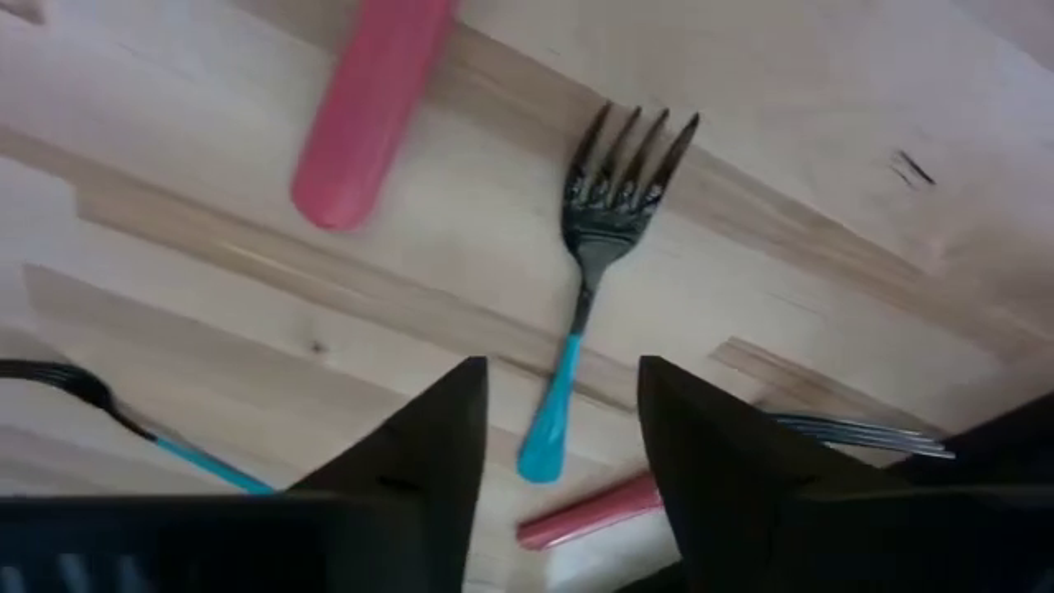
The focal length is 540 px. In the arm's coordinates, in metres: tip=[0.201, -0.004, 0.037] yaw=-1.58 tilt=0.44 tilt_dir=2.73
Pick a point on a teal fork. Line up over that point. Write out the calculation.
Teal fork: at (588, 256)
Where the gripper would land: (594, 249)
Error right in the image ≈ -0.001 m
Error up in the image ≈ -0.002 m
Image right, in the arm's axes = (cos(yaw), sin(yaw)) = (cos(-1.58), sin(-1.58)) = (-0.009, -1.000)
Image up, in the arm's axes = (-sin(yaw), cos(yaw)) = (1.000, -0.009)
Move = error right · image right + error up · image up = -0.001 · (-0.009, -1.000) + (-0.002) · (1.000, -0.009) = (-0.002, 0.001) m
Target = tip + move = (0.201, -0.004) + (-0.002, 0.001) = (0.199, -0.003) m
Distance to move = √((-0.002)² + 0.001²) = 0.002 m
Lined up before moving (within 0.02 m)? 0.002 < 0.02, so yes
